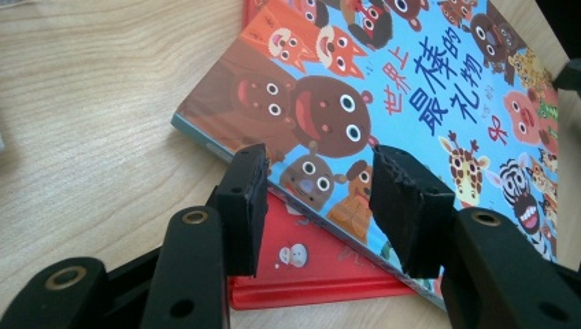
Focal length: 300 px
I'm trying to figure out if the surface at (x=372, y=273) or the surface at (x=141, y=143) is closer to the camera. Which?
the surface at (x=141, y=143)
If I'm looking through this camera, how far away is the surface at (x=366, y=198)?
around 5.6 inches
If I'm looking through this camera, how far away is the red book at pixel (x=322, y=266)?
around 5.3 inches
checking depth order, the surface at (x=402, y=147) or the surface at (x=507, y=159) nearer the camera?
the surface at (x=402, y=147)
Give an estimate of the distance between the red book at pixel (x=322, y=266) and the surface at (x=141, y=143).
around 3.7 inches
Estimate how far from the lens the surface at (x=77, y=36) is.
around 4.7 inches
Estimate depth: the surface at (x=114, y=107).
around 4.7 inches
